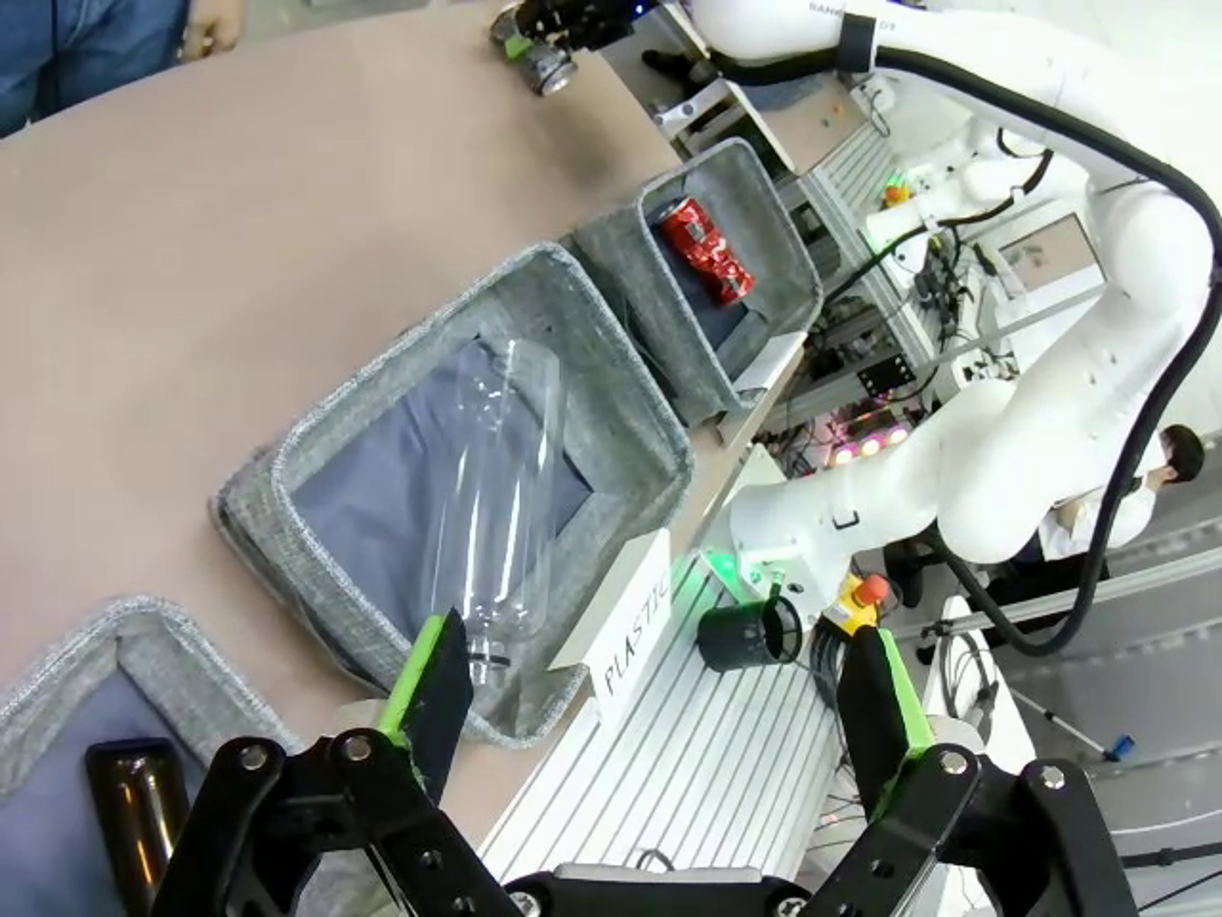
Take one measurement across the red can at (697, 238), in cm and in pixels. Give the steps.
Actual size ≈ 13.4 cm
Opposite edges: (670, 204), (744, 297)
Apparent size = √((744 − 670)² + (297 − 204)²) = 119 px
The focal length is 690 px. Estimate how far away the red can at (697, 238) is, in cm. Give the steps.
Depth = focal length × actual size ÷ apparent size = 690 × 13.4 ÷ 119 = 77.7 cm
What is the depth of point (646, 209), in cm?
71.4
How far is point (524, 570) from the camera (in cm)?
50.5
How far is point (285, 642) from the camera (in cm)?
38.1
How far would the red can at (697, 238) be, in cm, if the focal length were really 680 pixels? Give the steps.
Depth = focal length × actual size ÷ apparent size = 680 × 13.4 ÷ 119 = 76.6 cm
